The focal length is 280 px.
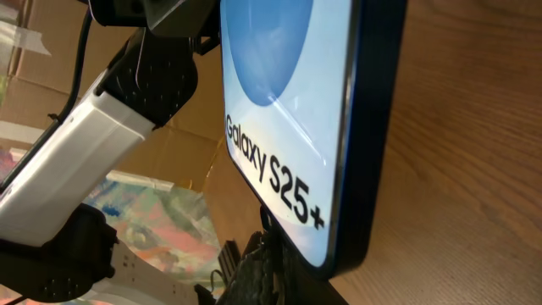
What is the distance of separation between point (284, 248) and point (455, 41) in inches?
16.81

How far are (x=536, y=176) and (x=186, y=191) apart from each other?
0.979 m

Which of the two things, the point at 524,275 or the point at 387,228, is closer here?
the point at 524,275

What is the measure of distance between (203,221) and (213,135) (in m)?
0.387

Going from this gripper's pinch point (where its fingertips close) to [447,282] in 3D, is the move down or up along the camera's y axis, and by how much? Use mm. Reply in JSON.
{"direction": "down", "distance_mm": 110}

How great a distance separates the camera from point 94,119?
0.723ft

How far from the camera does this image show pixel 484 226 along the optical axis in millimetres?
287

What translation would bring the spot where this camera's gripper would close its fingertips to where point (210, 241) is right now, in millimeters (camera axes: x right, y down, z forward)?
(-250, 353, 1090)

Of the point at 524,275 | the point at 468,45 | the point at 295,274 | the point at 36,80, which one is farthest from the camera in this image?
the point at 36,80

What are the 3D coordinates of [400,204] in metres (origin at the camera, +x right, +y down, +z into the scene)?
(0.180, 0.072, 0.371)

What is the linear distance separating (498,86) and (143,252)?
46.79 inches

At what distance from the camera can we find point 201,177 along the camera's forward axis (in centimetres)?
103.9

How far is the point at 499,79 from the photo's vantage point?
0.315m

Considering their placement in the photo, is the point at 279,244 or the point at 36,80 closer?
the point at 279,244

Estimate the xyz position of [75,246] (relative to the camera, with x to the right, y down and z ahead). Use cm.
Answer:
(-22.9, 11.3, 32.4)

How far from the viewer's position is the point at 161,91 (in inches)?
8.86

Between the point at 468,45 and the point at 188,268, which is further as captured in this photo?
the point at 188,268

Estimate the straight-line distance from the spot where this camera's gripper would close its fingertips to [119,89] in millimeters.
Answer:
190

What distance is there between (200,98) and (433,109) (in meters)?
0.702

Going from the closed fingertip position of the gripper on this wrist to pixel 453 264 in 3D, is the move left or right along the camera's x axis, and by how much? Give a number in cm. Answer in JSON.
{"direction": "right", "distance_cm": 20.4}

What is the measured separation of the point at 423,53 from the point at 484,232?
0.262 meters

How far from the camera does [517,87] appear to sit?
0.298m

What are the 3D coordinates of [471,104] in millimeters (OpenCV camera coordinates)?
(248, -57, 332)

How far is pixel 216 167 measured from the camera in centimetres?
97.7

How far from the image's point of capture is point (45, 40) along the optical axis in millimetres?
704

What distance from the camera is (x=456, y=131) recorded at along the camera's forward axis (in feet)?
1.109

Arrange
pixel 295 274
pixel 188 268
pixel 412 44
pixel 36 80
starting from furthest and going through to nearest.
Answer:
pixel 188 268 → pixel 36 80 → pixel 412 44 → pixel 295 274
